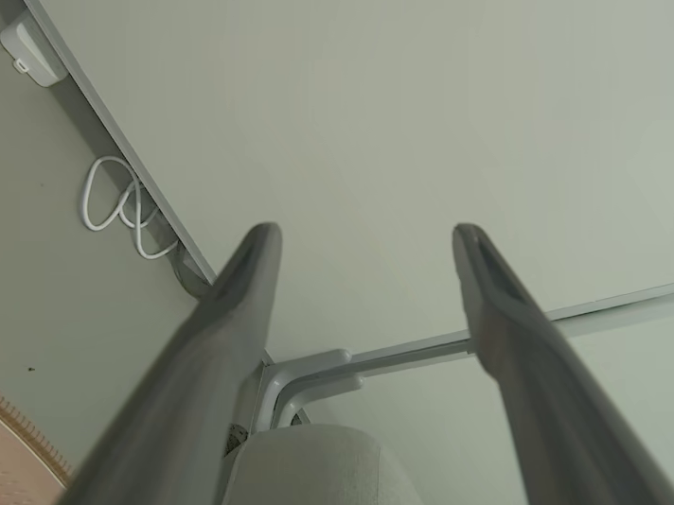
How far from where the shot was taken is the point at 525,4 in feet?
1.835

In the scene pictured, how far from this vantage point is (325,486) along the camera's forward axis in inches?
26.10

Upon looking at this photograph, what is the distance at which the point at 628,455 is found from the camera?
58mm

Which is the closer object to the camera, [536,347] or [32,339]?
[536,347]

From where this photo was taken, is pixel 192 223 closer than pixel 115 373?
No

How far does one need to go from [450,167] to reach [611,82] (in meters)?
0.262

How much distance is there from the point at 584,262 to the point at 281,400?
2.238ft

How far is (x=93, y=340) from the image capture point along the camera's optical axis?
0.709m

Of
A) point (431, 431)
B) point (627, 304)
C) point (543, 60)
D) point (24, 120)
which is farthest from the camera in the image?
point (431, 431)

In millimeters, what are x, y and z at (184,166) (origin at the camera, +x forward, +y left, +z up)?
(762, 244, 140)

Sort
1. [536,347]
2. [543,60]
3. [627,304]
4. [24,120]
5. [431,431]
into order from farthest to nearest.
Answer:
[431,431]
[627,304]
[24,120]
[543,60]
[536,347]

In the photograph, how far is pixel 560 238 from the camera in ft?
2.509

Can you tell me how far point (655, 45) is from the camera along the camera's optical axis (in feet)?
1.860

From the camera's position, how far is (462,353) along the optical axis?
94.7cm

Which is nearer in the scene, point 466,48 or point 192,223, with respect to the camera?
point 466,48

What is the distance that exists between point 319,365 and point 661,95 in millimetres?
788

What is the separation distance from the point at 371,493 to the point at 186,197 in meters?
0.532

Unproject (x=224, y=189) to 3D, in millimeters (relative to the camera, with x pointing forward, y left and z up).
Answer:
(780, 183, 106)

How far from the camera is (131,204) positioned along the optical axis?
0.837 metres

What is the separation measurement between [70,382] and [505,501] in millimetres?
1096

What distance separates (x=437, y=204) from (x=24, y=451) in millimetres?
594

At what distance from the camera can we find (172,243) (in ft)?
2.995

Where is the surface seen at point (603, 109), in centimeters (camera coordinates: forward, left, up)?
(62.6, -39.1, 20.9)
